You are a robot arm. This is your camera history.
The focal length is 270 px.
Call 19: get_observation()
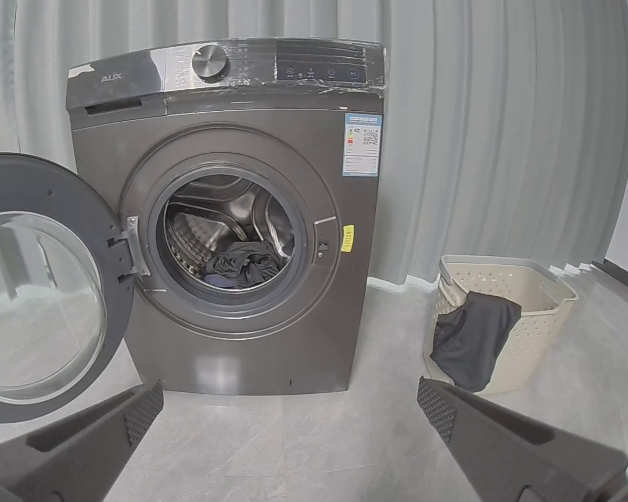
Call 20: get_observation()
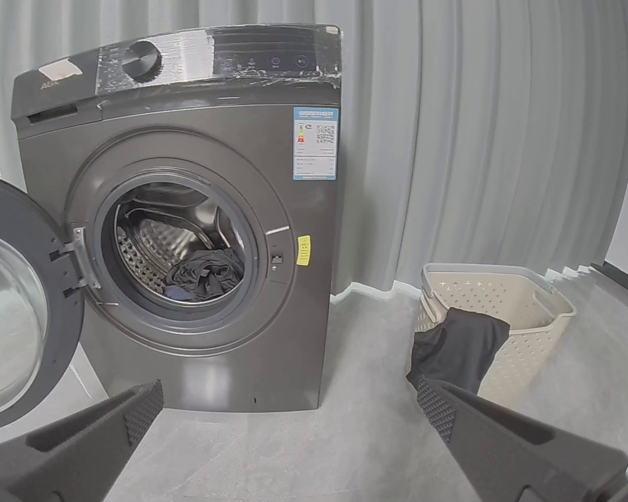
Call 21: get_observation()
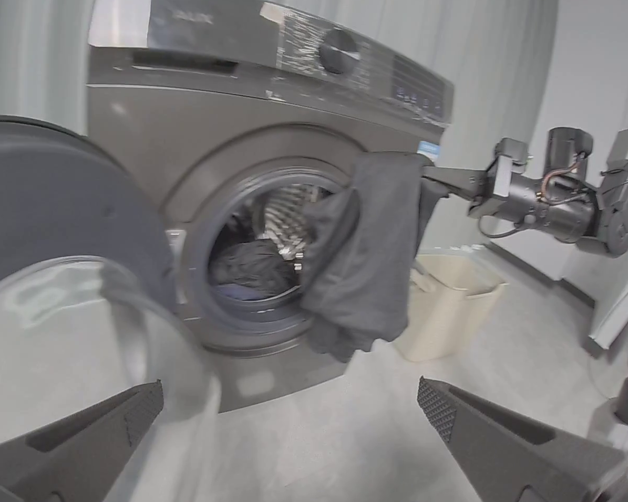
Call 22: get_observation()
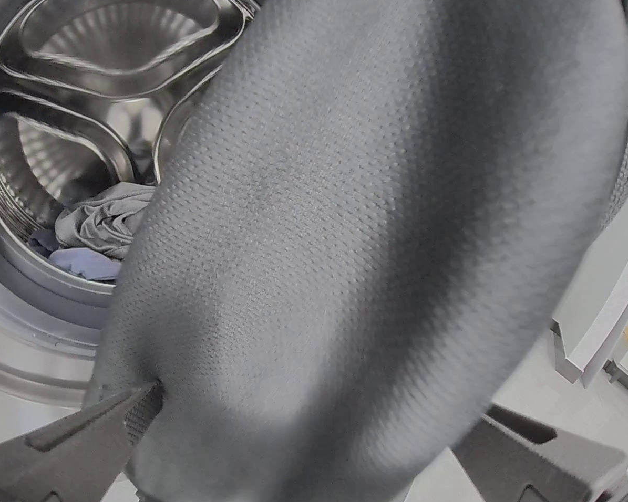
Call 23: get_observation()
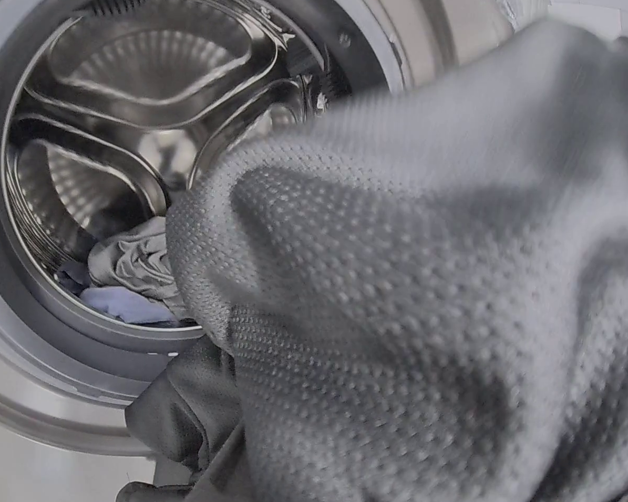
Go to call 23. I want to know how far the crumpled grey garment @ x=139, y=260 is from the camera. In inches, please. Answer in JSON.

{"value_in": 10.5}

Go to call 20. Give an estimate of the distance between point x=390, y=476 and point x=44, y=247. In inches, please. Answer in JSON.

{"value_in": 34.2}

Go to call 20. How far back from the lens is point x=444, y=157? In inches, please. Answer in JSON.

{"value_in": 40.3}

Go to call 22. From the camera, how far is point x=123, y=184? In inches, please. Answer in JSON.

{"value_in": 11.8}

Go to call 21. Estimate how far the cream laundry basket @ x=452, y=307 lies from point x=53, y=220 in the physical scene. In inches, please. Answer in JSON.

{"value_in": 38.8}

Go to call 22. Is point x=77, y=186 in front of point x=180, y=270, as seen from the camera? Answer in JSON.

{"value": false}

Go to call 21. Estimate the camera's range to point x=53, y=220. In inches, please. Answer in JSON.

{"value_in": 4.7}

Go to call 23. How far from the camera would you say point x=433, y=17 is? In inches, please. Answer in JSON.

{"value_in": 6.9}

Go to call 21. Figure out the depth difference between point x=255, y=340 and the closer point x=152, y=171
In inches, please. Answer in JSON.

{"value_in": 9.7}

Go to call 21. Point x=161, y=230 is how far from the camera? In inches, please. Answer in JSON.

{"value_in": 10.6}

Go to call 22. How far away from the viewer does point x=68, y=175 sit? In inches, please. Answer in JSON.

{"value_in": 12.2}

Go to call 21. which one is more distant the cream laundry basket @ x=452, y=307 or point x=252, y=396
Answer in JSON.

{"value": "cream laundry basket @ x=452, y=307"}

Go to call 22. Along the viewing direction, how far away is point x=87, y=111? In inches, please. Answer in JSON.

{"value_in": 11.2}

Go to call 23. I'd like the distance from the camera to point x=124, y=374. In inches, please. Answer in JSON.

{"value_in": 6.5}

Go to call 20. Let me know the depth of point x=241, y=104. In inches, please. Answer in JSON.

{"value_in": 14.3}

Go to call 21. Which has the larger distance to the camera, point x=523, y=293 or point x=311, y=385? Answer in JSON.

{"value": "point x=523, y=293"}

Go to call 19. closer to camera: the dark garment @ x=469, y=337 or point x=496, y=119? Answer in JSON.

{"value": "dark garment @ x=469, y=337"}

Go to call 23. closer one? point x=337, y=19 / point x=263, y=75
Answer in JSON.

{"value": "point x=337, y=19"}

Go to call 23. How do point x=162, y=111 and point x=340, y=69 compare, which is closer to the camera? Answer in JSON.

{"value": "point x=340, y=69"}

